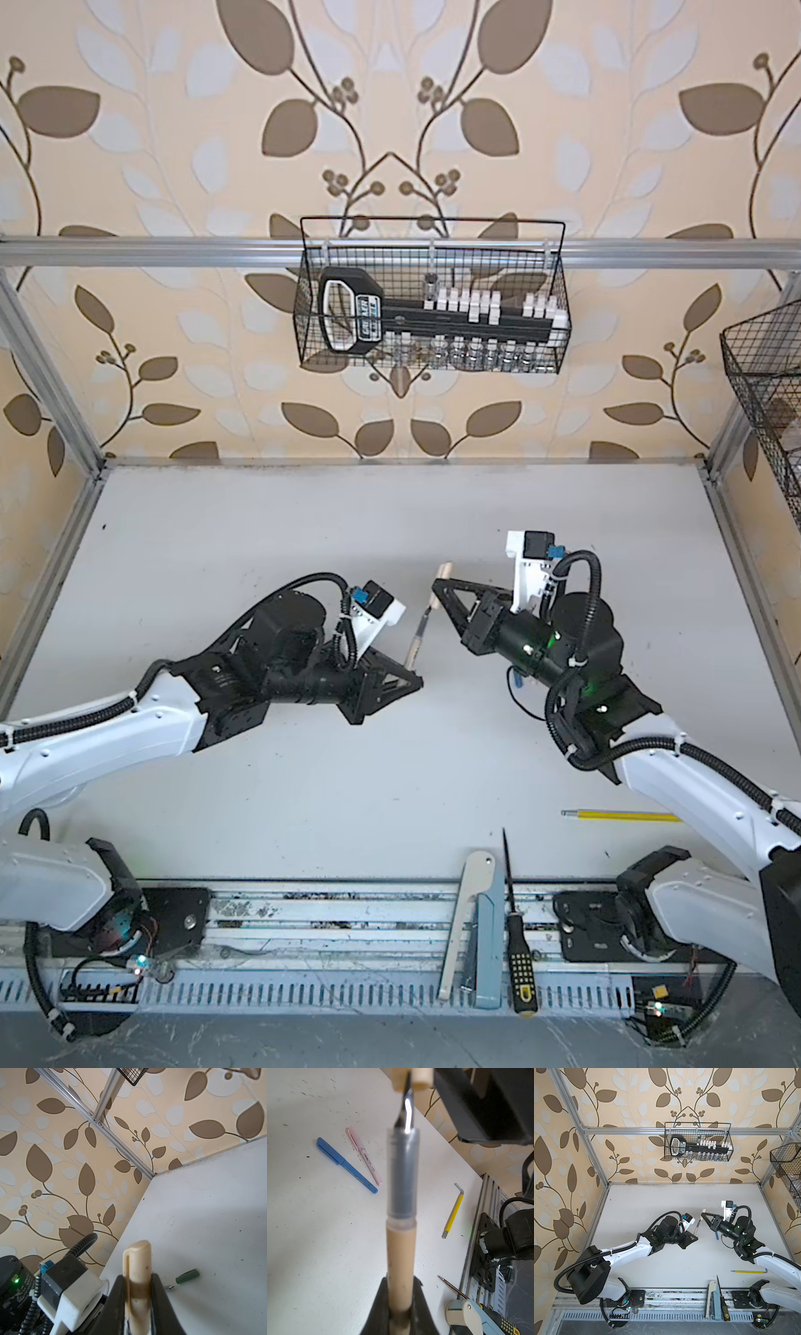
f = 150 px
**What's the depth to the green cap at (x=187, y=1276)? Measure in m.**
about 0.333m

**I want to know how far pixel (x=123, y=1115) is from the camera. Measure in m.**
about 0.653m

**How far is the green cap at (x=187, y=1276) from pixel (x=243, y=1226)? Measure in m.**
about 0.155m

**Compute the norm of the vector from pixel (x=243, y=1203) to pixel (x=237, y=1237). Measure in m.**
about 0.079m

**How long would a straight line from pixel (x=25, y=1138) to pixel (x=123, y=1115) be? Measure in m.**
about 0.432m

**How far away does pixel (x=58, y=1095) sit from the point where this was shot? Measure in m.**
about 0.714m

